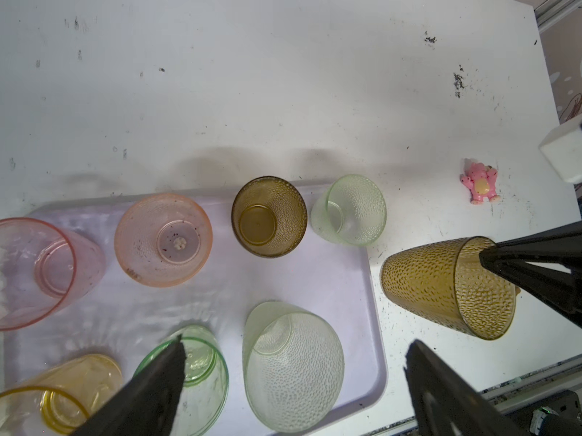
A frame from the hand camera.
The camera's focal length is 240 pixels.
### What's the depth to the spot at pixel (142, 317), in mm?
262

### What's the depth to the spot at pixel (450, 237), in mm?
396

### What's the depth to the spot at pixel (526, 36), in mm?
530

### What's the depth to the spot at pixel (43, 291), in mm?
236

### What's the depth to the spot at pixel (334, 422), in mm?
297

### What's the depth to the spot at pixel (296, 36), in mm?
363

